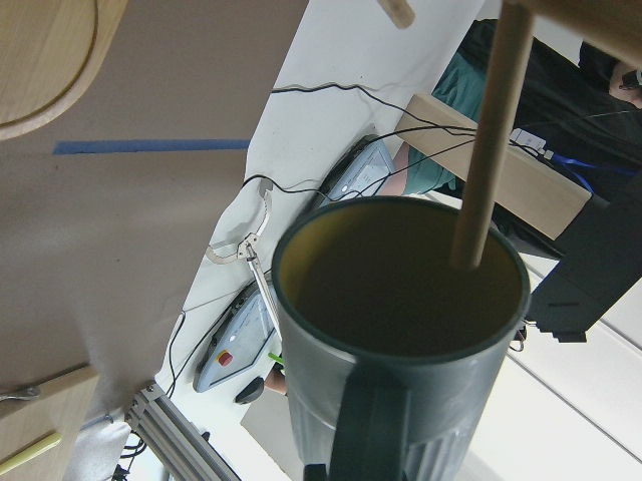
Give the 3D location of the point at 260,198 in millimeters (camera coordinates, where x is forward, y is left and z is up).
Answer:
(758, 99, 72)

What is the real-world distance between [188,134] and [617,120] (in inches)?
46.07

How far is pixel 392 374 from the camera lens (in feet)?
0.39

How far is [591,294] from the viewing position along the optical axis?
33.87 inches

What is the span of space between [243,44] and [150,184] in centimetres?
13.8

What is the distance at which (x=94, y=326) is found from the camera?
461 millimetres

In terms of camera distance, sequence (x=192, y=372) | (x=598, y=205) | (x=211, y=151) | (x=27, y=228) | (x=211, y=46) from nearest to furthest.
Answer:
(x=27, y=228) → (x=211, y=46) → (x=211, y=151) → (x=598, y=205) → (x=192, y=372)

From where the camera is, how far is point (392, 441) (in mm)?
102

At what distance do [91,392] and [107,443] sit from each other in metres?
0.20

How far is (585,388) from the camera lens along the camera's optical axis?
2036 millimetres

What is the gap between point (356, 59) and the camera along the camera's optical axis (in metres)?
0.72

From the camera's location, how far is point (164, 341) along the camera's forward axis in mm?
589

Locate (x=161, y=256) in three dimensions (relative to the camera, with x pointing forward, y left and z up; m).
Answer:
(0.469, 0.161, -0.013)

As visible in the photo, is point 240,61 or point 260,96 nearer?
point 240,61

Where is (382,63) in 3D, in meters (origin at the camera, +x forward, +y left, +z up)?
(0.785, -0.103, 0.302)

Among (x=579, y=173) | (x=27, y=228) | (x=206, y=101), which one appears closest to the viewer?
(x=27, y=228)

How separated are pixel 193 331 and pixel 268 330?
284 mm

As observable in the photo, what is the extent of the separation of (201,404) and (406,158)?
810 millimetres

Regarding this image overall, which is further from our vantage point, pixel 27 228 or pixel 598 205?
pixel 598 205

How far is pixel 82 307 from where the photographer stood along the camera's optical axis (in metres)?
0.43

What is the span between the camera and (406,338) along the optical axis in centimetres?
18.4

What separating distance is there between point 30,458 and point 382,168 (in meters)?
0.78

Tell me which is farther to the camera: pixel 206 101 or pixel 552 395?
pixel 552 395
